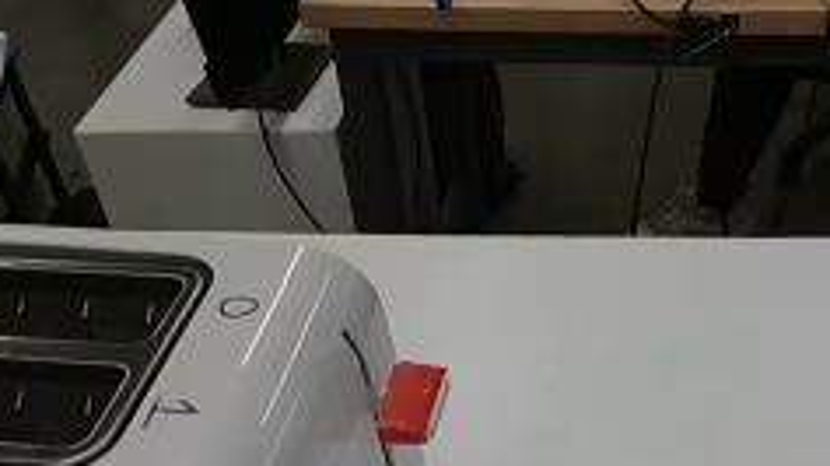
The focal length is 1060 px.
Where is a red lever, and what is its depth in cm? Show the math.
Position in the image: (415, 404)
Opposite edges: (387, 399), (438, 411)
Span in pixels = sqrt((438 - 387)^2 + (411 - 399)^2) = 52 px
True span: about 1.9 cm
Depth = focal length * true span / span in pixels = 1060 * 1.9 / 52 = 38.7 cm
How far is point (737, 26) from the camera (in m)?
1.222
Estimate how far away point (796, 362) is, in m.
0.667
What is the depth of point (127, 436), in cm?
32.4
